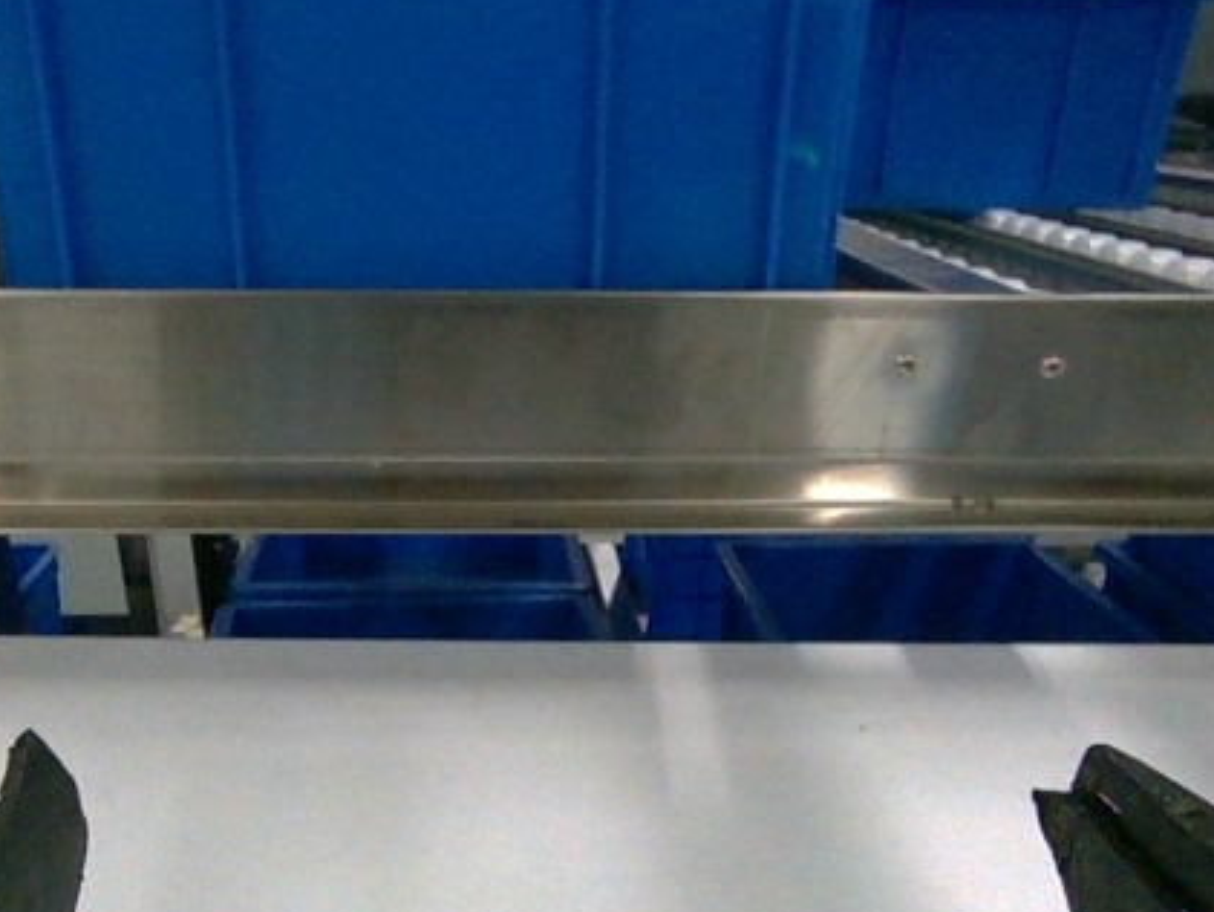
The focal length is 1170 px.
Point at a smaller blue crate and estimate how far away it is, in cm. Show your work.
Location: (921, 610)
Opposite edges: (730, 588), (1099, 593)
Size in pixels = sqrt((1099 - 730)^2 + (593 - 588)^2) = 369 px
True size: about 36.4 cm
Distance = focal length * true size / size in pixels = 1170 * 36.4 / 369 = 115.4 cm
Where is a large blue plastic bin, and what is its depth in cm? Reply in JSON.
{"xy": [324, 62], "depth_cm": 41.8}
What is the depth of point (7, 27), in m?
0.414
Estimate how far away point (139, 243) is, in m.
0.445
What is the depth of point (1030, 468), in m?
0.479
